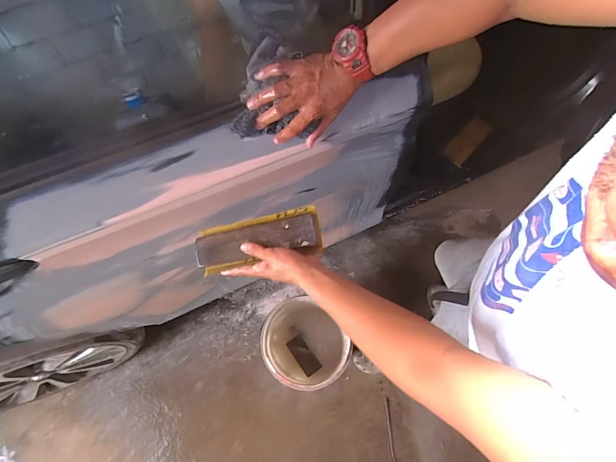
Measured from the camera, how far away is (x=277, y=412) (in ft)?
4.447

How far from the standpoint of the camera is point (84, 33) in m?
1.235

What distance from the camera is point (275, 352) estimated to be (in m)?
1.269

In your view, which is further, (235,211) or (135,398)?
(135,398)

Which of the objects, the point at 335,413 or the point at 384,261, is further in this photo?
the point at 384,261

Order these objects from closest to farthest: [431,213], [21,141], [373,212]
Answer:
1. [373,212]
2. [21,141]
3. [431,213]

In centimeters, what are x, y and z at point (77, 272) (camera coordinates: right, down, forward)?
(-42.9, 7.7, 63.6)

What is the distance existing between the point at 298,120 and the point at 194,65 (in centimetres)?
78.8

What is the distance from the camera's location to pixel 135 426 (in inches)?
52.11

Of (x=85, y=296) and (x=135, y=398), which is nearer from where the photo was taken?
(x=85, y=296)

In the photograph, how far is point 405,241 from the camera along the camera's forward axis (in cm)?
152.6

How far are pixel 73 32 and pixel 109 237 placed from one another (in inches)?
43.41

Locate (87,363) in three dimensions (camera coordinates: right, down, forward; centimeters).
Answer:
(-77.0, 46.3, 119.5)

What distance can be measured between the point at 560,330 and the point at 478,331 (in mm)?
230

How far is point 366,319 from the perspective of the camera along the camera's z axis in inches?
18.04

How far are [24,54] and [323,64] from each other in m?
1.397

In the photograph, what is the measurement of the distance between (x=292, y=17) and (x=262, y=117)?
393mm

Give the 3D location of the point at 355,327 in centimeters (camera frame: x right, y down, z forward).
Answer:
(6.5, 13.1, 46.3)

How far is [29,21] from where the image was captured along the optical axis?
3.896ft

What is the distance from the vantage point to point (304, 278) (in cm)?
53.8

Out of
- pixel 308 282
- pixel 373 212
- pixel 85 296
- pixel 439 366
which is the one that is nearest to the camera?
pixel 439 366

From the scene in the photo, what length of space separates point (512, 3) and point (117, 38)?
1289mm

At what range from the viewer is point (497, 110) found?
51.36 inches
